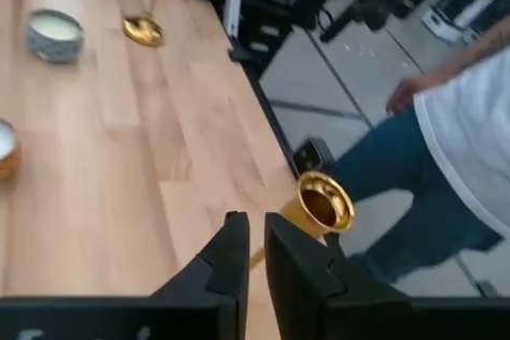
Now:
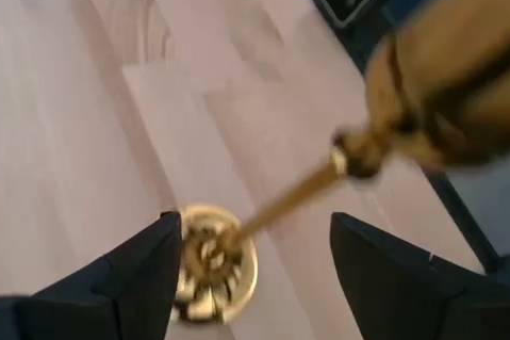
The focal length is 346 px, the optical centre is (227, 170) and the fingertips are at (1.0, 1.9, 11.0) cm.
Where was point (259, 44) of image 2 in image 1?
[247, 183]
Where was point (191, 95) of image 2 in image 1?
[198, 206]
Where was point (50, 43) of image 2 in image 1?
[120, 161]
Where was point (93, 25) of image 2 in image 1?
[146, 153]
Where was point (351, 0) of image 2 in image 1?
[309, 164]
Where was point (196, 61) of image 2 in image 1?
[205, 185]
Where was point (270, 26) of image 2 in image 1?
[257, 173]
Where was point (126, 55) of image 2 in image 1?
[163, 175]
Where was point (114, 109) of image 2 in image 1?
[151, 206]
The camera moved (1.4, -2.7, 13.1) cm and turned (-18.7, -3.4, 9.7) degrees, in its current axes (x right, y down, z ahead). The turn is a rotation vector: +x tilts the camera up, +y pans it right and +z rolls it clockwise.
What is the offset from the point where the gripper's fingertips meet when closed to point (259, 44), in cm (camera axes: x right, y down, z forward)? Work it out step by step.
Match in image 1: (247, 183)
Lens distortion: small, but the point shifts too little to triangulate reliably
Depth ≈ 28.4 cm
Right of the camera = (x - centre x) * depth / focal length = (259 - 227) * 28.4 / 346 = 2.6 cm
Down from the camera = (y - centre y) * depth / focal length = (44 - 170) * 28.4 / 346 = -10.3 cm
From the fingertips = (right, down, depth) - fingertips = (2.6, -10.3, 28.4) - (1.0, 1.9, 11.0) = (1.6, -12.2, 17.4) cm
Would the fingertips close on that exact spot? no
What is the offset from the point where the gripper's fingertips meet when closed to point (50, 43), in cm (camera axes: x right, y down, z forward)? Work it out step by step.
Match in image 1: (120, 161)
Lens distortion: small
Corrected for the turn = (120, 161) rotated by (18.7, 3.4, -9.7) degrees = (127, 62)
Shift in x = 127 - 50 = 77 px
Pixels from centre = 127 - 227 = -100 px
Depth = (focal length * move right - pixels from centre * move ahead) / shift = (346 * 1.4 - (-100) * 13.1) / 77 = (484.4 - (-1310)) / 77 = 1794.4 / 77 = 23.3 cm
Right of the camera ≈ -12.1 cm
Down from the camera ≈ -8.6 cm
From the fingertips = (right, down, depth) - fingertips = (-12.1, -8.6, 23.3) - (1.0, 1.9, 11.0) = (-13.1, -10.5, 12.3) cm
Would the fingertips close on that exact spot? no
